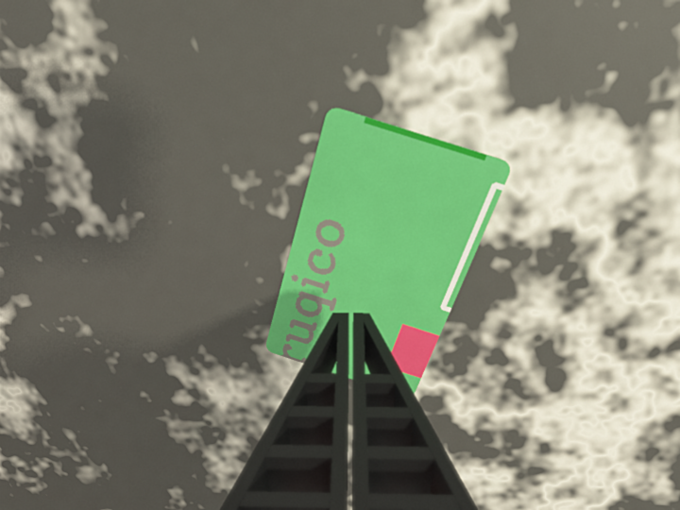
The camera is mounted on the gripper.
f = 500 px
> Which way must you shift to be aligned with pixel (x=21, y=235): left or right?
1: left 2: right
1
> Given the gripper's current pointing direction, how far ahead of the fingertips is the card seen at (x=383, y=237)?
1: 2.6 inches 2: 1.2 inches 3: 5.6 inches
2
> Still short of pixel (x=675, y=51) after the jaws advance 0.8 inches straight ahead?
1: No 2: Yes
2
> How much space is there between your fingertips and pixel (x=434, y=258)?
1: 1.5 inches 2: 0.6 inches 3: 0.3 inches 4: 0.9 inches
1
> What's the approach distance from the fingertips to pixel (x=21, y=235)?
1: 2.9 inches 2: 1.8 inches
2
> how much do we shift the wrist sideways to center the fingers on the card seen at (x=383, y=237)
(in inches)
Right 0.4 inches
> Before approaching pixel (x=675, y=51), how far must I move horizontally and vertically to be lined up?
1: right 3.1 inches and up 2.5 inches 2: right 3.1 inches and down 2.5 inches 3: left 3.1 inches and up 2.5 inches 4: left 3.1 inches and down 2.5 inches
1
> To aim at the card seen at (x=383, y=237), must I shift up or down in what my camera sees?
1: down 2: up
2
